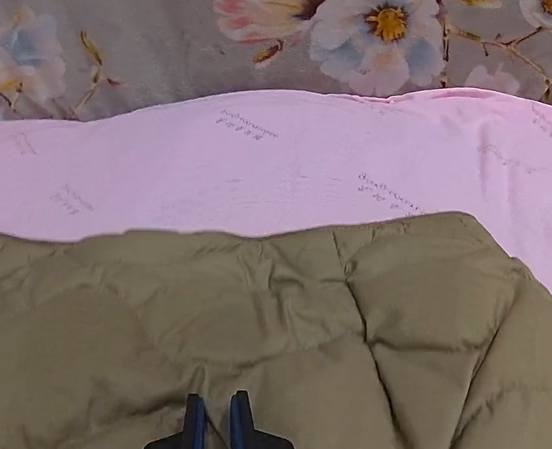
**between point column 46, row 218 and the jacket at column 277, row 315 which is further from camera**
Point column 46, row 218

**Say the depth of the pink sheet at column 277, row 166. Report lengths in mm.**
Approx. 430 mm

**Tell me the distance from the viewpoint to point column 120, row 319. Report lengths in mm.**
Approx. 149 mm

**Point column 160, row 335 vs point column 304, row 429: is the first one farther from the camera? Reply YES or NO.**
YES

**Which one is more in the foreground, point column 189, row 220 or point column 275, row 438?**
Point column 275, row 438

